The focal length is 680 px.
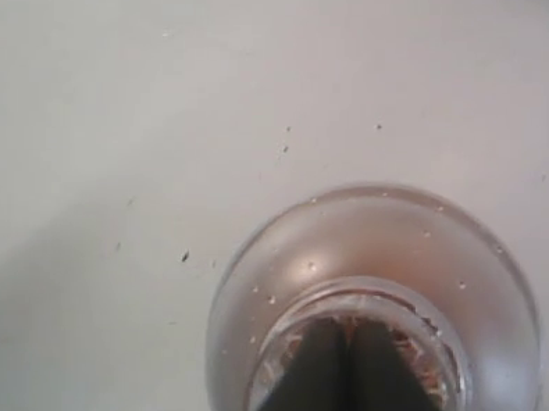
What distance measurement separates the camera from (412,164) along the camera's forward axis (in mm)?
338

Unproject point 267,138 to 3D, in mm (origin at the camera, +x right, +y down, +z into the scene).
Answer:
(-3, -34, 349)

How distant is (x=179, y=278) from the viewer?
342mm

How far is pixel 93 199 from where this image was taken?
1.166ft

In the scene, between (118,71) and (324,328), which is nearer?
(324,328)

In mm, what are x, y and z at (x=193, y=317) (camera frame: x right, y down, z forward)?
(-39, 54, 338)

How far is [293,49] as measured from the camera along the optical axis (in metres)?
0.356

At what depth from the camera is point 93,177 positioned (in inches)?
14.07

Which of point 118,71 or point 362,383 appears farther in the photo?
point 118,71

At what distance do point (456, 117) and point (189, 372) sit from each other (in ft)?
0.595

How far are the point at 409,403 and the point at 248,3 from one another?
0.309 metres

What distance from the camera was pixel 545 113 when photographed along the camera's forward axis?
1.090 feet

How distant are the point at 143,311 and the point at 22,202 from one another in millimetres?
84

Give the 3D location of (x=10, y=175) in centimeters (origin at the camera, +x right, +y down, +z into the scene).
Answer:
(-13.3, -1.5, 36.3)

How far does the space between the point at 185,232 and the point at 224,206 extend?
0.023 meters

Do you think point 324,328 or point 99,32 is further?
point 99,32

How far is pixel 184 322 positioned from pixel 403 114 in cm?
15.0

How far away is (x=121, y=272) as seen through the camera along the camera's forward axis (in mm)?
347

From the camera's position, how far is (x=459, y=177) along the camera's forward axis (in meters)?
0.333

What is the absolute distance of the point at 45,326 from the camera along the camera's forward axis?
34.7cm
